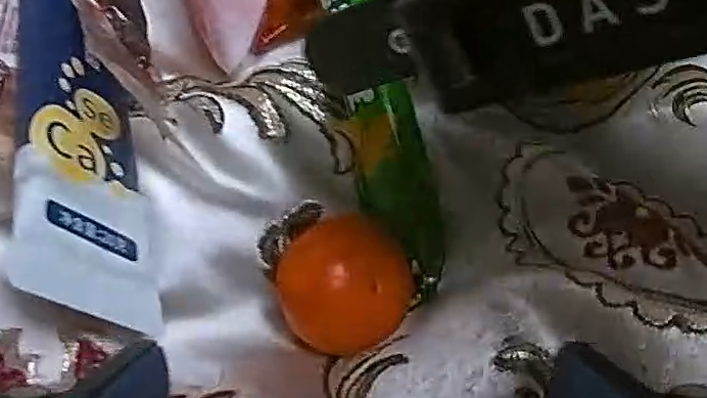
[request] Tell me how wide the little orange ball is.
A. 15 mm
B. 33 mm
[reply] B.
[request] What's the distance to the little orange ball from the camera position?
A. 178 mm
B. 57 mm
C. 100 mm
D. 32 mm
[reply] A.
